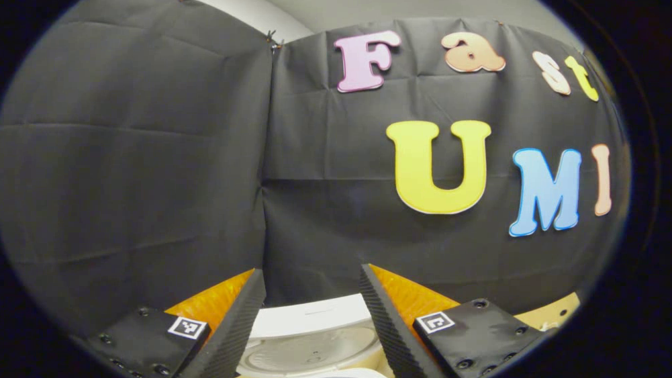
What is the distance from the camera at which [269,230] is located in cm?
89.3

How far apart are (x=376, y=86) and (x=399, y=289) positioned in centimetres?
80.9

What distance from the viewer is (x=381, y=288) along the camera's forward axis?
11.3 centimetres

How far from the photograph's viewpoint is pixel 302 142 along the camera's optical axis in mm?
849

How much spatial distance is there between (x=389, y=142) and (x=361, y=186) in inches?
7.65

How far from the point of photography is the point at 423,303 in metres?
0.092

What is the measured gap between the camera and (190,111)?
1.861 ft

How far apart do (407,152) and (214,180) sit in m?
0.680

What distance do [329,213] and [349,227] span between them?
94mm

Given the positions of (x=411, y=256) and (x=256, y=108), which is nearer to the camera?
(x=411, y=256)

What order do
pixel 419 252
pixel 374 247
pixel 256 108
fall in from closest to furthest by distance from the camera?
1. pixel 419 252
2. pixel 374 247
3. pixel 256 108

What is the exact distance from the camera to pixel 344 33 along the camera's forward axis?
30.84 inches

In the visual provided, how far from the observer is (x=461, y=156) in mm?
586

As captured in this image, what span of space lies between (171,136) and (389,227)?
78.8 centimetres

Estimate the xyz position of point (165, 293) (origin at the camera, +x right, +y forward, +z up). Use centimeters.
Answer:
(-54.8, 46.7, -42.4)

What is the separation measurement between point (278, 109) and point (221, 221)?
622 mm

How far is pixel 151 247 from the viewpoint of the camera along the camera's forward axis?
452 mm

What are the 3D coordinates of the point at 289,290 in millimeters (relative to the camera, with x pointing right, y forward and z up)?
(-191, 853, -524)

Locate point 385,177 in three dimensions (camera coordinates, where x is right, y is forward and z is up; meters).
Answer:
(0.163, 0.697, 0.041)

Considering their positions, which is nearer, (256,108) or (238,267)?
(238,267)

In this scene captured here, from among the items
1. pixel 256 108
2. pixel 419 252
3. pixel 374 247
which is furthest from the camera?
pixel 256 108

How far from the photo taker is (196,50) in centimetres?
52.2

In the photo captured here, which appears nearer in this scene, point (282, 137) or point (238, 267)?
point (238, 267)
